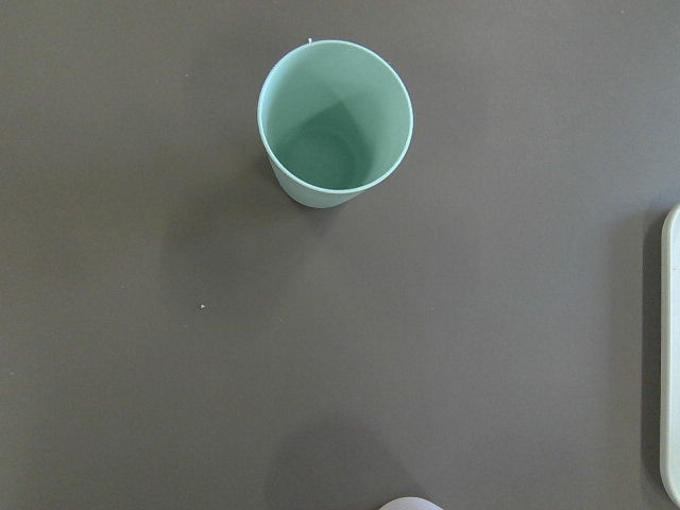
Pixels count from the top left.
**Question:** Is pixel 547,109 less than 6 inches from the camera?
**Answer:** No

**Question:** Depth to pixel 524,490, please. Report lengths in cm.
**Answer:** Around 31.4 centimeters

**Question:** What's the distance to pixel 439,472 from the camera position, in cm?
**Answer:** Around 30.7 centimeters

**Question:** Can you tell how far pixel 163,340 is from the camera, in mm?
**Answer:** Around 292 millimeters

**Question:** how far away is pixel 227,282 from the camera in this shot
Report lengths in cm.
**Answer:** Around 30.1 centimeters

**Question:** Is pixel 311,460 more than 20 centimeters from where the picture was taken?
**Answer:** Yes

